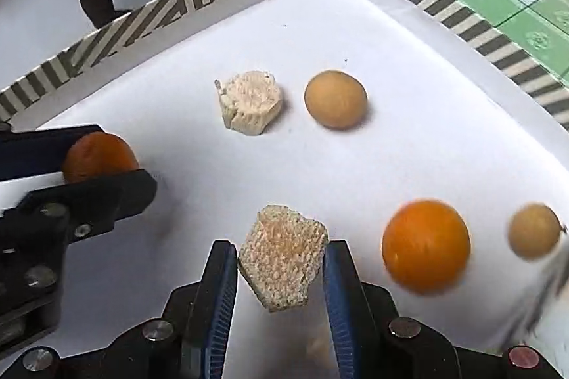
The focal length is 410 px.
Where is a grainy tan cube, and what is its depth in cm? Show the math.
Position in the image: (282, 252)
Endpoints: (261, 303), (301, 216)
Apparent size = √((301 − 261)² + (303 − 216)²) = 96 px
Real size ≈ 2.9 cm
Distance from the camera = focal length × real size ÷ apparent size = 410 × 2.9 ÷ 96 = 12.4 cm
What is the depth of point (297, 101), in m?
0.20
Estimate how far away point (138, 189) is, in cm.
14.2
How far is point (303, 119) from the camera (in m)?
0.19
